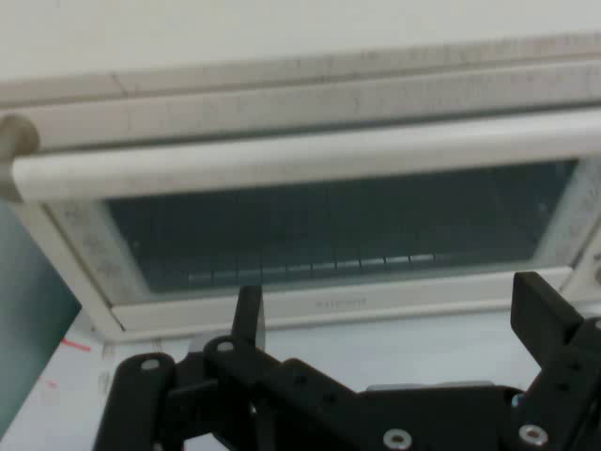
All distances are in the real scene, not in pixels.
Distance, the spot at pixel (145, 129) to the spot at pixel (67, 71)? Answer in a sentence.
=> distance from the spot at pixel (145, 129) to the spot at pixel (67, 71) is roughly 4.8 centimeters
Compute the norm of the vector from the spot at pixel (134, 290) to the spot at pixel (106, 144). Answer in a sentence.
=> Measured in 3D, the distance from the spot at pixel (134, 290) to the spot at pixel (106, 144) is 17.6 centimeters.
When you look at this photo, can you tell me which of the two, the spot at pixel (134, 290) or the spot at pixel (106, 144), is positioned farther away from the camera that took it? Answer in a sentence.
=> Of the spot at pixel (134, 290) and the spot at pixel (106, 144), the more distant from the viewpoint is the spot at pixel (134, 290).
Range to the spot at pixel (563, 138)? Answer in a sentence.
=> The spot at pixel (563, 138) appears at a camera distance of 27.7 centimeters.
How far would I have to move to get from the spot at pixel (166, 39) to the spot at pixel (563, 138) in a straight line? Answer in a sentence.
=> Going straight from the spot at pixel (166, 39) to the spot at pixel (563, 138) covers 21.0 centimeters.
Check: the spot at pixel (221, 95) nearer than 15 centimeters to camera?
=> No
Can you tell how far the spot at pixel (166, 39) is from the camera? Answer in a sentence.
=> From the look of it, the spot at pixel (166, 39) is 30.8 centimeters from the camera.
